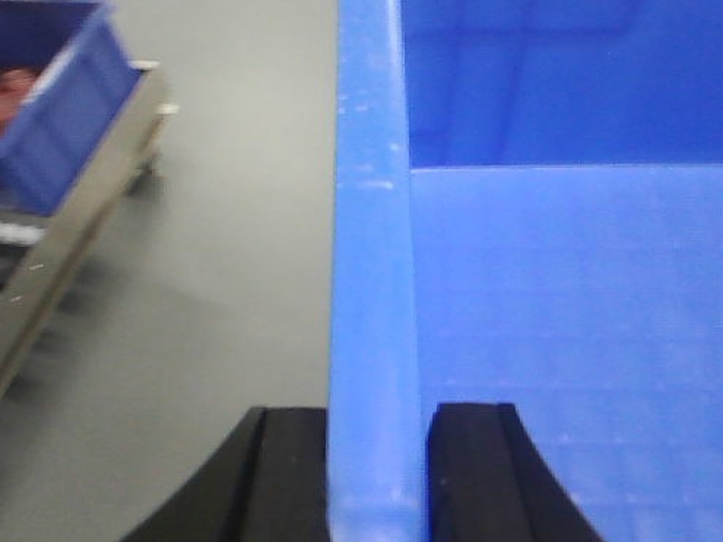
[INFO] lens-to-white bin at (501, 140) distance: No white bin in view
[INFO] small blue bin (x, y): (57, 114)
